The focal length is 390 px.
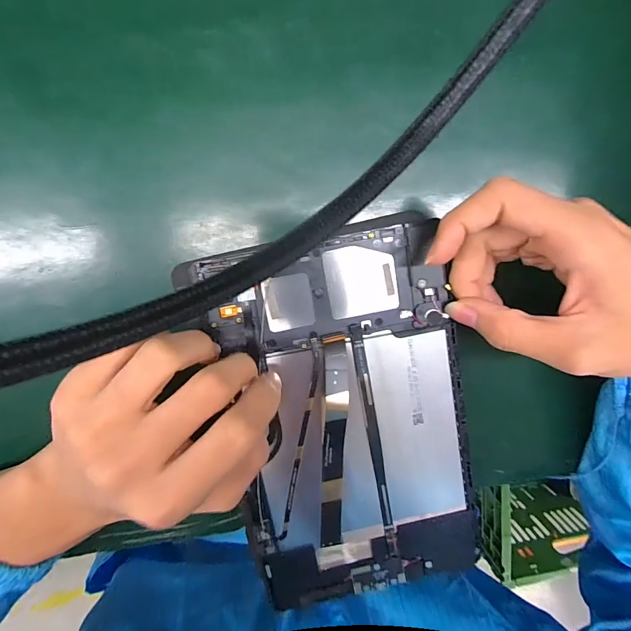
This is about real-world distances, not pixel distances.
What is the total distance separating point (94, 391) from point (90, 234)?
0.113m

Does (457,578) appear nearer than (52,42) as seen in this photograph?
No

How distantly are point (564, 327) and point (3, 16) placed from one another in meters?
0.340

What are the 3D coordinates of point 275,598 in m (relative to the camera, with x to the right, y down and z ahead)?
(-0.028, 0.193, 0.263)

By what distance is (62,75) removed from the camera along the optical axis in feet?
0.716

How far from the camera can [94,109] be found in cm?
22.2

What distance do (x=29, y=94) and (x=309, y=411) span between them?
9.68 inches

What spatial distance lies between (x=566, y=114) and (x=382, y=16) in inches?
5.47

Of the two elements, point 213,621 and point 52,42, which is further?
point 213,621

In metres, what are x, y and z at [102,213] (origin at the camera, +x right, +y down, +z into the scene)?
(-0.129, -0.062, 0.232)

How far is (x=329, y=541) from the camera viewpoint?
261mm

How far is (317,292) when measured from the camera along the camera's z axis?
0.758 ft

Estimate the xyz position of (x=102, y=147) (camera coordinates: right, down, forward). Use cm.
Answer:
(-12.5, -9.9, 22.6)

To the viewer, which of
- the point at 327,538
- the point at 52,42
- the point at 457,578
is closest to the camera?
the point at 52,42

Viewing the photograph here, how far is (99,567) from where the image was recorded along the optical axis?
42.7 centimetres

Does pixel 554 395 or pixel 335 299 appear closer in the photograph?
pixel 335 299

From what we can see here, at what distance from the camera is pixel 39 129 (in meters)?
0.220

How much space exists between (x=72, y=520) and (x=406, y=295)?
22.6 centimetres

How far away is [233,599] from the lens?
296 millimetres

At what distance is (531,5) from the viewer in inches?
2.93

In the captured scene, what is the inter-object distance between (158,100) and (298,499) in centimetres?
26.1

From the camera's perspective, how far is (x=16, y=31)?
21.2cm

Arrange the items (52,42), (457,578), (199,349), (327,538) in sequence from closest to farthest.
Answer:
(199,349) → (52,42) → (327,538) → (457,578)
